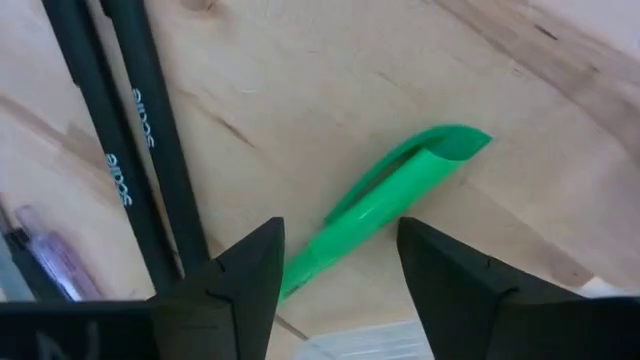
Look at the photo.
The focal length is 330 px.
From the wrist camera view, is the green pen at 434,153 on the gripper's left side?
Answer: no
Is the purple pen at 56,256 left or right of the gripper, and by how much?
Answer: left by 107 millimetres
